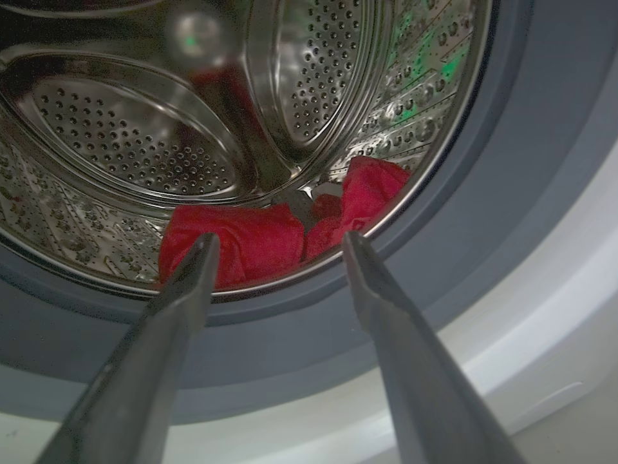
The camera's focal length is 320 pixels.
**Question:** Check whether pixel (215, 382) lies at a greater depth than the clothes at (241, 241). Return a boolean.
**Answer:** false

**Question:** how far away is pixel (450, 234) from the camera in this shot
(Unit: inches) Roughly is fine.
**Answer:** 8 in

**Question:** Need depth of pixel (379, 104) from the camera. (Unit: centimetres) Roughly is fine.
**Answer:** 48 cm

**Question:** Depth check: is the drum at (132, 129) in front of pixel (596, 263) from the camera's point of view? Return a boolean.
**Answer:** false

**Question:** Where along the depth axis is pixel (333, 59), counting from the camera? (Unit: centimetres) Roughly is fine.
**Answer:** 48 cm

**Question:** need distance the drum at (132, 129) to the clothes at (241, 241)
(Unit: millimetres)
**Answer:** 273 mm

